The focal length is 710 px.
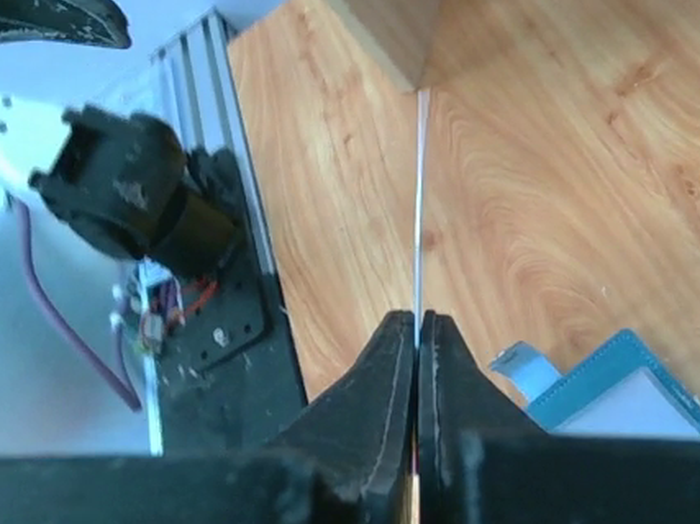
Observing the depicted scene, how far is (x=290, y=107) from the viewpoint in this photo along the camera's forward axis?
0.613 meters

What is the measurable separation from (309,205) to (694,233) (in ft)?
0.932

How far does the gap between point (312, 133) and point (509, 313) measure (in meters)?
0.252

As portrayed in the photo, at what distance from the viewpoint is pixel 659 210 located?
15.05 inches

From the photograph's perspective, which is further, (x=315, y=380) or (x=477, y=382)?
(x=315, y=380)

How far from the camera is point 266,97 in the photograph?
2.098 feet

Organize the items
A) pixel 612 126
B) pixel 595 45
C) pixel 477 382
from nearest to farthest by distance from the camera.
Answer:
pixel 477 382 < pixel 612 126 < pixel 595 45

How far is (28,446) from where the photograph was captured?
23.64 inches

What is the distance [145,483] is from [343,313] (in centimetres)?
44.7

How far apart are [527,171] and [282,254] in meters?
0.196

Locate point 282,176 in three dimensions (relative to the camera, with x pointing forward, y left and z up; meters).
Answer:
(0.579, 0.053, 0.070)

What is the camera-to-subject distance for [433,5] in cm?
55.4

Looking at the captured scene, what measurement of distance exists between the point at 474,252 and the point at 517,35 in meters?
0.176

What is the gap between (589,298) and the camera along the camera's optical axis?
38.5 centimetres

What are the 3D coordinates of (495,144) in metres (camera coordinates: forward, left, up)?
(0.469, -0.100, 0.080)

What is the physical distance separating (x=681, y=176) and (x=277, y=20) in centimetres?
43.7

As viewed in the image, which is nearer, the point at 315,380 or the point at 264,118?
the point at 315,380

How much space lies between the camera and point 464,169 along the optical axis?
474mm

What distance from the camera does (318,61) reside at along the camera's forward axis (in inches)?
24.36

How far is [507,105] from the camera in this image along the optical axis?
0.477 m

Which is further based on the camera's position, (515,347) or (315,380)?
(315,380)

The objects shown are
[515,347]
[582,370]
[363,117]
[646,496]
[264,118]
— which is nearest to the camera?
[646,496]

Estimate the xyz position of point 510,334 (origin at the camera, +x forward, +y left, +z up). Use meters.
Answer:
(0.403, -0.094, -0.042)
